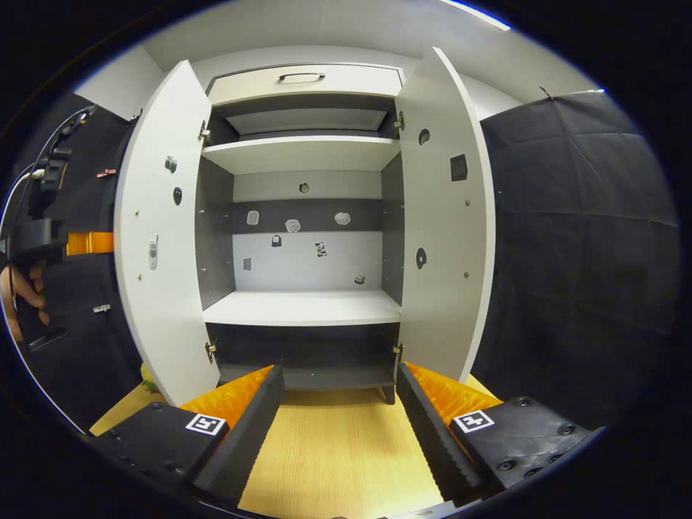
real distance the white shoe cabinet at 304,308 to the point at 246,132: 0.68 m.
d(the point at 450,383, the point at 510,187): 1.05 m.
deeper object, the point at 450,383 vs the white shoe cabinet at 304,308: The white shoe cabinet at 304,308.
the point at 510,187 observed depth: 0.78 m.
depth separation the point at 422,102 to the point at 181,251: 0.07 m.
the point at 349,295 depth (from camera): 0.65 m.
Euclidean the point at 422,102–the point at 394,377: 0.67 m.
